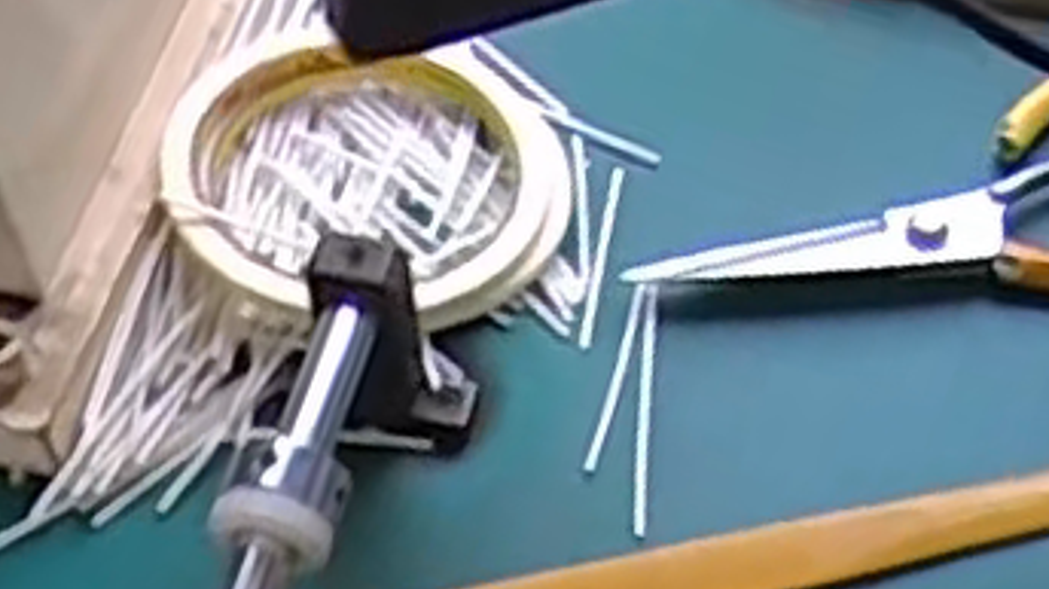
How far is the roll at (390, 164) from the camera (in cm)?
46.0
